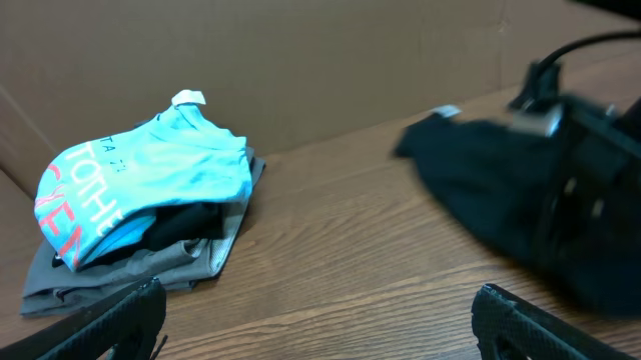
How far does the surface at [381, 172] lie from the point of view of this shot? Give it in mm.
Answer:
465
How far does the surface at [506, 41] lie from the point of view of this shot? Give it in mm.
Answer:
559
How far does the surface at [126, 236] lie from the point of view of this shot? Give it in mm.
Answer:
341
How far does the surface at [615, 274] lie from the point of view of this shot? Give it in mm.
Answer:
229
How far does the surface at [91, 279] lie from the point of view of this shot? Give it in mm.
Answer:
355
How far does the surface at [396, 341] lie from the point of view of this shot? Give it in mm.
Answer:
250
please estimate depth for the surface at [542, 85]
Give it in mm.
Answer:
257
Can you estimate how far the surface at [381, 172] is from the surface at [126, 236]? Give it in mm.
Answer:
324
